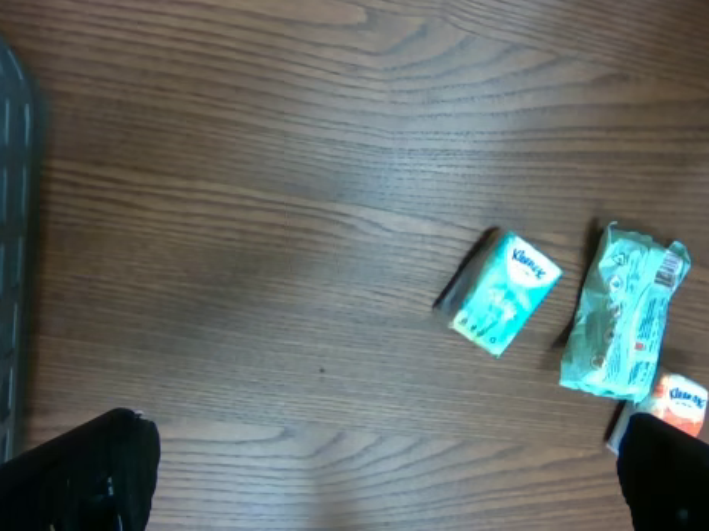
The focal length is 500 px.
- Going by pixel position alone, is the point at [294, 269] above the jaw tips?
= yes
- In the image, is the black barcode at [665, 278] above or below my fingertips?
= above
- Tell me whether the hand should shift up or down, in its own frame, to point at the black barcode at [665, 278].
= down
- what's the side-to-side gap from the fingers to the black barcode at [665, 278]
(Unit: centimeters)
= right: 20.0
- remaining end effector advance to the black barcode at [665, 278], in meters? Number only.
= 0.237
